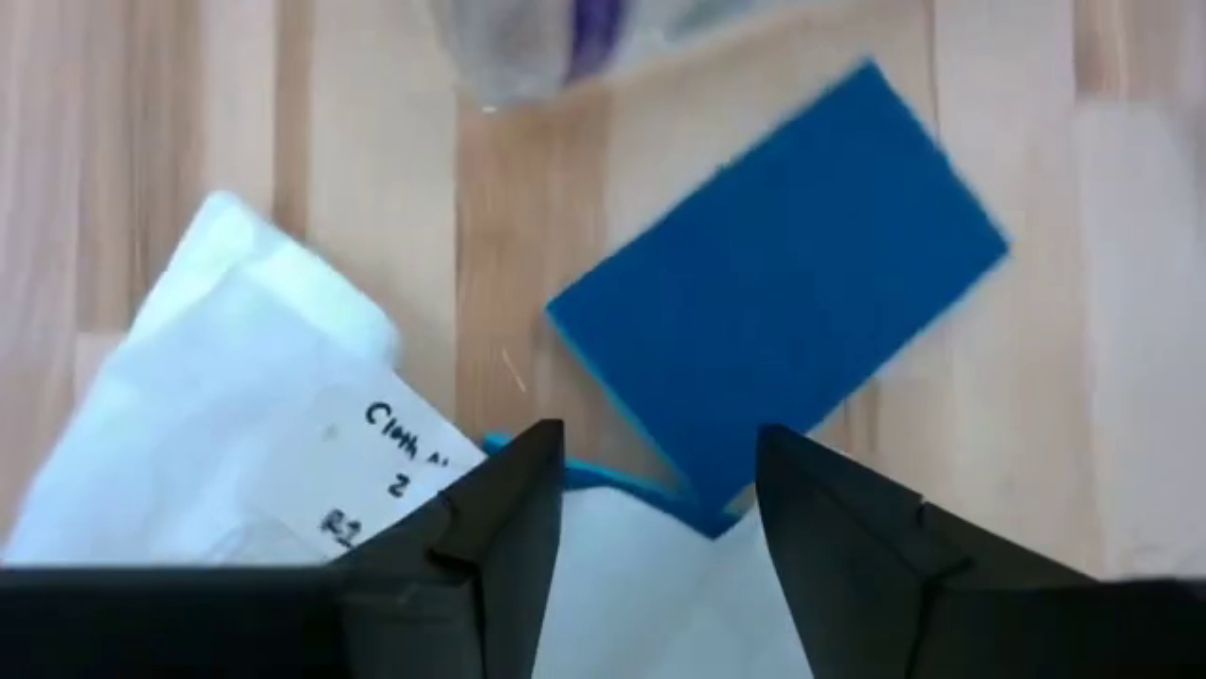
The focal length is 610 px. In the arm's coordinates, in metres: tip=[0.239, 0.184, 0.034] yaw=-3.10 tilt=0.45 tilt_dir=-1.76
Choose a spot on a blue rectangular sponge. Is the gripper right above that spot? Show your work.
Blue rectangular sponge: pixel (743, 314)
Going straight down, the gripper lands at: (631, 432)
Gap right in the picture ≈ 0.027 m
Gap up in the picture ≈ 0.028 m
Picture right, in the arm's axes = (cos(yaw), sin(yaw)) = (cos(-3.10), sin(-3.10)) = (-0.999, -0.042)
Picture up, in the arm's axes = (-sin(yaw), cos(yaw)) = (0.042, -0.999)
Move = gap right × picture right + gap up × picture up = 0.027 × (-0.999, -0.042) + 0.028 × (0.042, -0.999) = (-0.026, -0.029) m
New position = tip + move = (0.239, 0.184) + (-0.026, -0.029) = (0.213, 0.155) m
Distance to move = √((-0.026)² + (-0.029)²) = 0.039 m
Lined up (within 0.02 m)? 0.039 ≥ 0.02, so no
